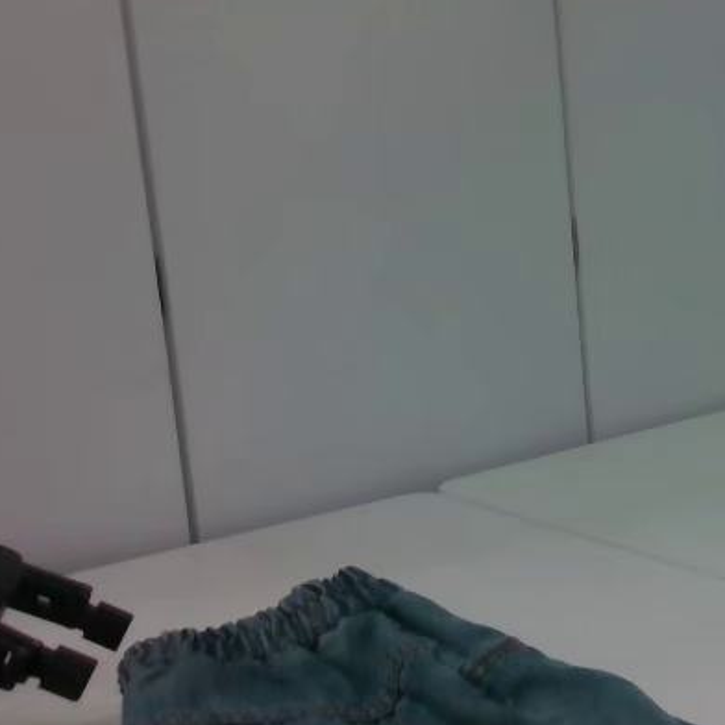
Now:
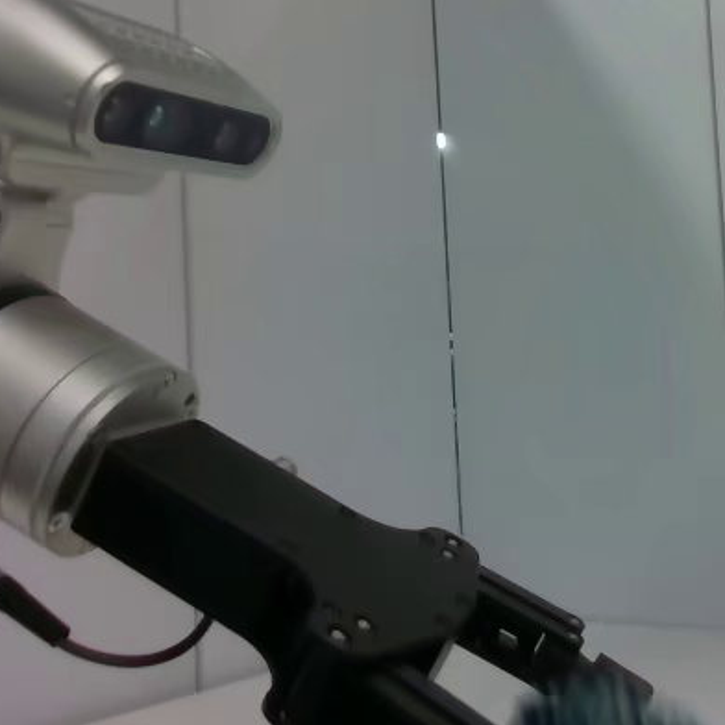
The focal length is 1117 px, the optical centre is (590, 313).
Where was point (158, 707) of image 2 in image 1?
[556, 448]
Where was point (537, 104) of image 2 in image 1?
out of view
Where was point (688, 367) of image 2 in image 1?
out of view
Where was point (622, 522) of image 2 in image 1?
out of view
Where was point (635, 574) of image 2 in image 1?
out of view
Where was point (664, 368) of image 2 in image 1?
out of view
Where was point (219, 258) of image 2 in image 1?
out of view
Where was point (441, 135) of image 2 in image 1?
out of view
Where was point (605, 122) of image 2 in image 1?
out of view
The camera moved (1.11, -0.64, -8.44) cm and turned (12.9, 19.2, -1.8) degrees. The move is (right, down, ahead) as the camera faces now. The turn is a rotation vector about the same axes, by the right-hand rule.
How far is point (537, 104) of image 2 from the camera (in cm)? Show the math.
Same point in image 1: out of view, so can't triangulate
Depth by eye ≈ 126.1 cm
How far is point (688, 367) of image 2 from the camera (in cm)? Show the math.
Same point in image 1: out of view, so can't triangulate
Depth by eye ≈ 116.9 cm
